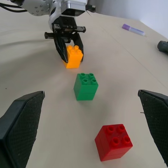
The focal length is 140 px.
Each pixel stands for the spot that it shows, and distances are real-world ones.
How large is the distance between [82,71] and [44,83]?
9.8 cm

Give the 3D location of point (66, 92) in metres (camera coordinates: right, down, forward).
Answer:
(-0.032, 0.015, 0.260)

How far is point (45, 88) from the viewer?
254mm

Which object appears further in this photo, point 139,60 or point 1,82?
point 139,60

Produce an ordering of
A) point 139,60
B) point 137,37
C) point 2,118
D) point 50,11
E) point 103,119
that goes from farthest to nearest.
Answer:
point 137,37
point 139,60
point 50,11
point 103,119
point 2,118

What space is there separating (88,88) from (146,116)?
0.476 feet

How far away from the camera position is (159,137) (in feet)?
0.248

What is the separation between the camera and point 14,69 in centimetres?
27.4

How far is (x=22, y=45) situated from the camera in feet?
1.121

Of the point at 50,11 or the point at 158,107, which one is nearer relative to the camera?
the point at 158,107

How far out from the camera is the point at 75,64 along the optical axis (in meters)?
0.311

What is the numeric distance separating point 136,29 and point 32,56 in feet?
1.803

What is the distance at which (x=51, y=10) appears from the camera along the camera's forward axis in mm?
312

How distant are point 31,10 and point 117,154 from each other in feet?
1.118

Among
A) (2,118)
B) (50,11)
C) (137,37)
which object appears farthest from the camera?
(137,37)

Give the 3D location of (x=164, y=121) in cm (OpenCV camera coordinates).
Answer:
(4.2, 2.0, 7.2)

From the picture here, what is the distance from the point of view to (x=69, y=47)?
297mm

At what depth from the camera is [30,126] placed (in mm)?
76

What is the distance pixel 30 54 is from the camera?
323mm

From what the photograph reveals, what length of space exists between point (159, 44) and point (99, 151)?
525mm

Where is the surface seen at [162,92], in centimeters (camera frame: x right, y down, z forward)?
(19.3, 2.0, 33.4)

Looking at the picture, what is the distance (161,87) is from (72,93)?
238mm

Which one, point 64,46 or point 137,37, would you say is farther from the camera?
point 137,37
